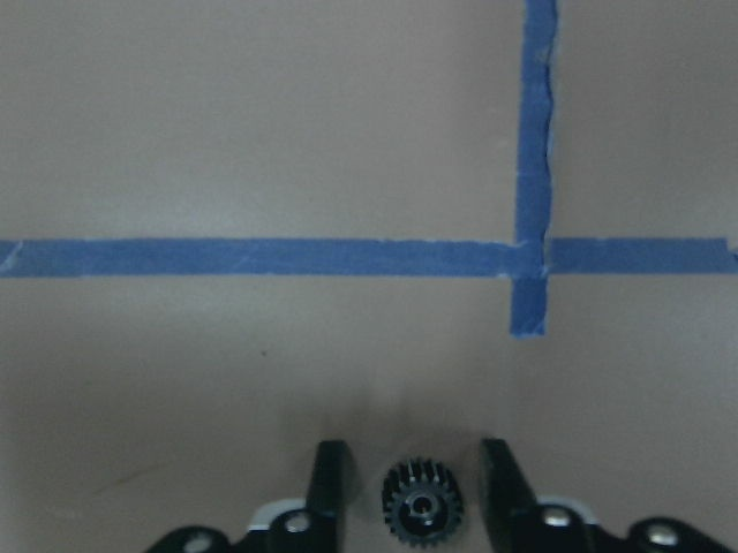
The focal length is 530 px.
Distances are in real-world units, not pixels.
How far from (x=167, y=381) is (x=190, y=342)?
13 mm

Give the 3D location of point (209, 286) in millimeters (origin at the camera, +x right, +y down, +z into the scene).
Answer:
(-44, 2, 145)

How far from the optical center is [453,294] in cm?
14.7

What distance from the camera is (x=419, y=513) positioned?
0.484 feet

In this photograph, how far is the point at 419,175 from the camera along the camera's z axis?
0.14 meters

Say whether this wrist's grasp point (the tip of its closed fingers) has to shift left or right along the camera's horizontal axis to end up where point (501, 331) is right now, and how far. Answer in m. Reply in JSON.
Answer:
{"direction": "right", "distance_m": 0.023}

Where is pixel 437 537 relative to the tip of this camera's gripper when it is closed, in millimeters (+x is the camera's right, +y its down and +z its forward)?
(6, 14, -14)

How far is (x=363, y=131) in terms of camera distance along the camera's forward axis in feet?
0.46

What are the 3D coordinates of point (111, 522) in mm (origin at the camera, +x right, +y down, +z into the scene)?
(-75, 70, 153)

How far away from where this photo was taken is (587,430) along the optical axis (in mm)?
154

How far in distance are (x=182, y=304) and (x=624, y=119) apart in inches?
5.05

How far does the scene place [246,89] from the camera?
0.453 ft

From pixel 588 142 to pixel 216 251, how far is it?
0.340 ft

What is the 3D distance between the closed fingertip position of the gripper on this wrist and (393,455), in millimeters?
12

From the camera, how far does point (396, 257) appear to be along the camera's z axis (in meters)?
0.14

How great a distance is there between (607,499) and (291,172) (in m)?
0.13

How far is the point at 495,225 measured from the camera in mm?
145

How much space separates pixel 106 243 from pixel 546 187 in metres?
0.12

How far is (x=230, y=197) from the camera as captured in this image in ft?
0.47

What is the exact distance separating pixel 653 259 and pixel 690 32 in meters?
0.06

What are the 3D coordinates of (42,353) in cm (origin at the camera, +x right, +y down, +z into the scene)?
(-9.0, 2.0, 14.6)
